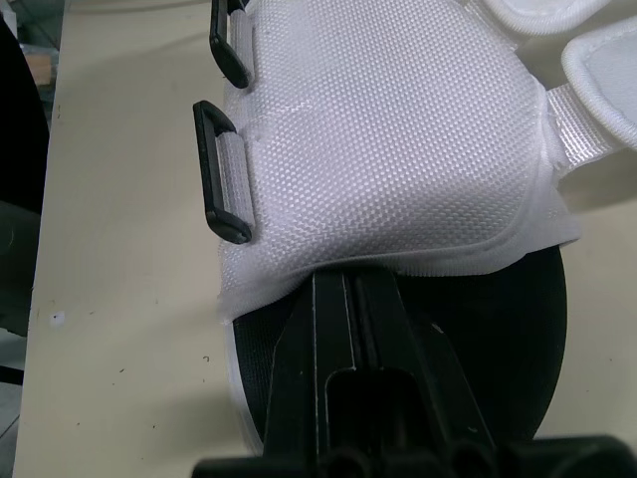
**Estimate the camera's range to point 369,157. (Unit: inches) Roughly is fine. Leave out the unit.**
3

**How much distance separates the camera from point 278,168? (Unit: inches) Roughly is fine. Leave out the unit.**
4

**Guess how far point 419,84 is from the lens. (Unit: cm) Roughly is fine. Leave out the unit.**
9

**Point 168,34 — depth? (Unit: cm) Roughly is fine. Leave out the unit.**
20

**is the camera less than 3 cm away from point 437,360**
No.

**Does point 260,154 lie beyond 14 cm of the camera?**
No.

